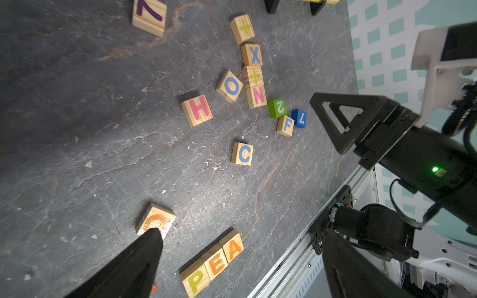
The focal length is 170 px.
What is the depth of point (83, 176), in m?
0.160
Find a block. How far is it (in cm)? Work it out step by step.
Position in the image: (196, 108)
Opposite edges: (185, 115), (208, 105)
Size in pixels = √((208 - 185)² + (115 - 105)²) = 25 px
Actual size ≈ 3.1 cm
Depth = focal length · actual size / size in pixels = 170 · 3.1 / 25 = 21.1 cm
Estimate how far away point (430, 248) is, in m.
0.287
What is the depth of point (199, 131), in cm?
22.6
